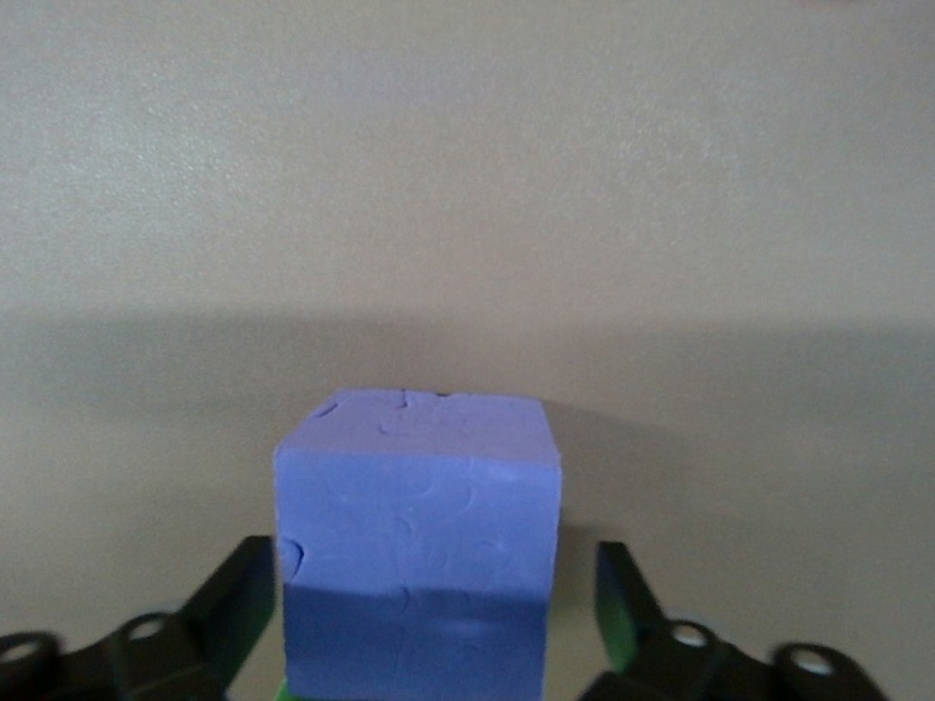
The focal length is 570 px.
The purple block located at [418, 541] is at a depth of 11.9 centimeters.
In the wrist camera view, aligning the jaws with the purple block located at [418, 541] takes a move of 0.1 centimeters to the left and 2.7 centimeters up.
